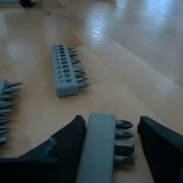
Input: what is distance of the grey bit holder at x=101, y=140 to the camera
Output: Close to 8.5 centimetres.
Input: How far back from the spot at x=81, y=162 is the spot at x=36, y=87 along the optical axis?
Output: 6.0 centimetres more distance.
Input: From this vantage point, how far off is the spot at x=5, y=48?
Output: Close to 20.3 centimetres.
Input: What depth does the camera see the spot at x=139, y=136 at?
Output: Around 10.1 centimetres.
